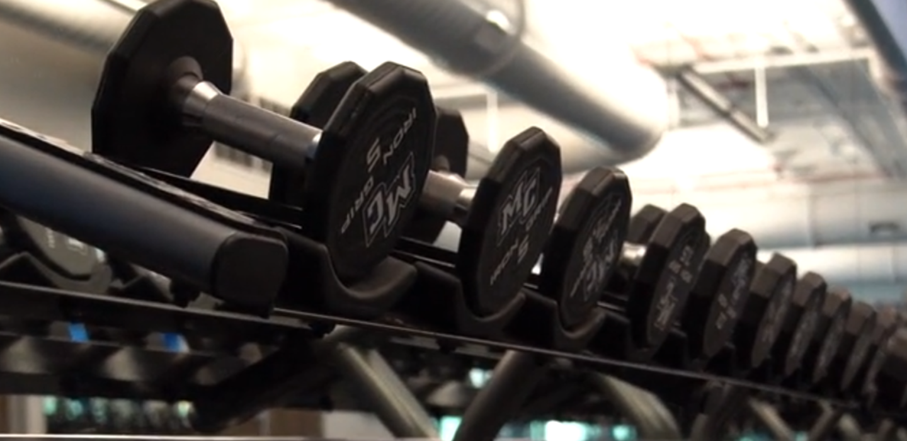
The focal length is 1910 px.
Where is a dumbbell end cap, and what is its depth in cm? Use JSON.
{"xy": [371, 168], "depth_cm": 112.9}
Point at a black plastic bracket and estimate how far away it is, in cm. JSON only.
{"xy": [334, 290], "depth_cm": 111.9}
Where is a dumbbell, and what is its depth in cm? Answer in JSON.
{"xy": [480, 207], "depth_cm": 127.2}
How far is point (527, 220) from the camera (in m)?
1.330
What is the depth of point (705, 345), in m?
1.752
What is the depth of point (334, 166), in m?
1.091
